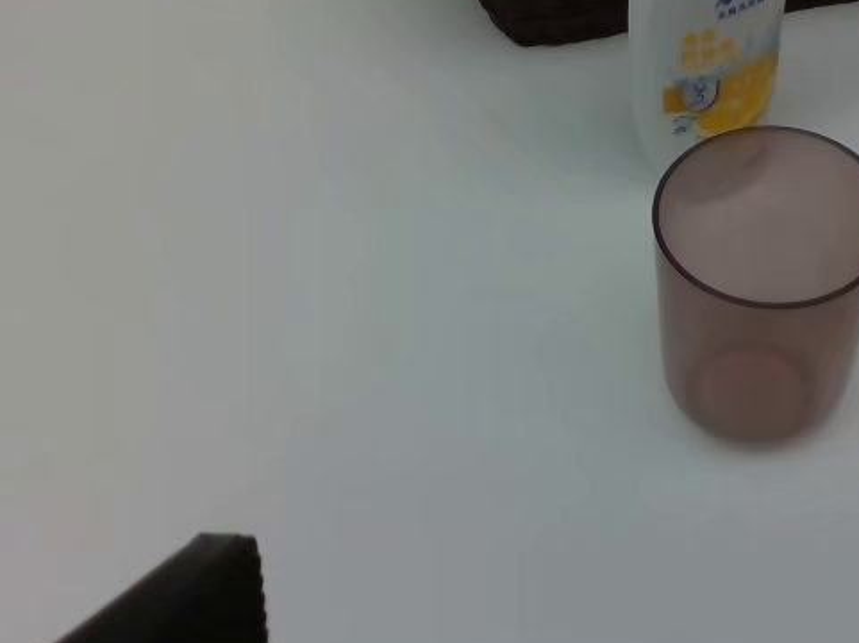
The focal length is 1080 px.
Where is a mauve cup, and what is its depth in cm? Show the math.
Position in the image: (772, 215)
Opposite edges: (774, 127), (774, 440)
Size in the image = 440 − 127 = 313 px
Physical size ≈ 10.8 cm
Distance = focal length × physical size ÷ size in the image = 1080 × 10.8 ÷ 313 = 37.3 cm
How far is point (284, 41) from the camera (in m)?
0.53
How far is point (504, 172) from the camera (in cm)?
47.2
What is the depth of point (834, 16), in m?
0.52
